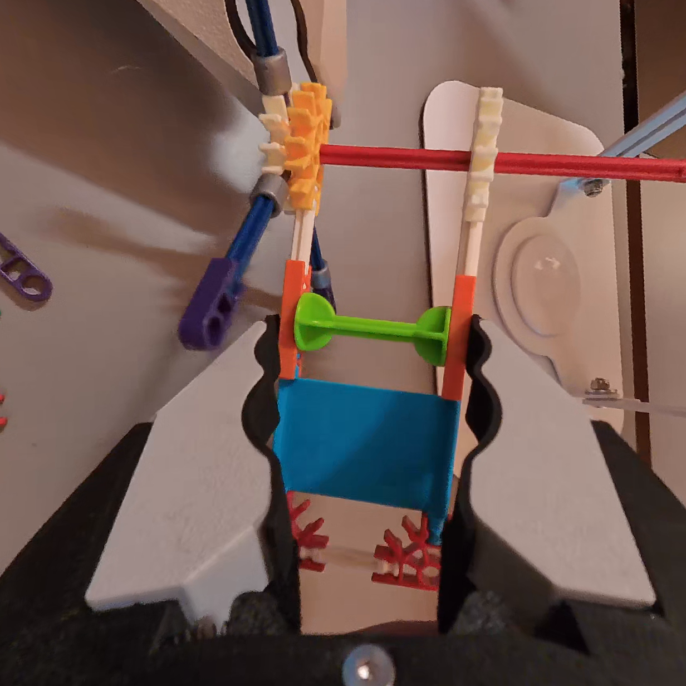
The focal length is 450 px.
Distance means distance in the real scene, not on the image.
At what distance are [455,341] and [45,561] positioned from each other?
0.105 metres

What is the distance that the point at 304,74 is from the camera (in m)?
0.215

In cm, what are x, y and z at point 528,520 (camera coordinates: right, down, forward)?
(3.0, 2.8, 6.7)

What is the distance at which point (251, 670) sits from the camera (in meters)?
0.049

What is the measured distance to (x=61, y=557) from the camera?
6.7cm

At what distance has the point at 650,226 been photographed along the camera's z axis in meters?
0.343

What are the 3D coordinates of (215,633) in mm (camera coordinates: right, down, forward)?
(-19, 44, 67)

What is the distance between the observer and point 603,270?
0.998 feet

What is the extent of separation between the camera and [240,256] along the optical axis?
119 mm

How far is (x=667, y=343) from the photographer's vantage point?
344mm

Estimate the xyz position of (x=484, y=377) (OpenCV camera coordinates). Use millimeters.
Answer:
(34, 8, 101)

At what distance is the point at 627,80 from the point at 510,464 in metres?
0.402

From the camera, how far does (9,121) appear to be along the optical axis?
0.541ft

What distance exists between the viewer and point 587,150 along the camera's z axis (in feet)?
0.999
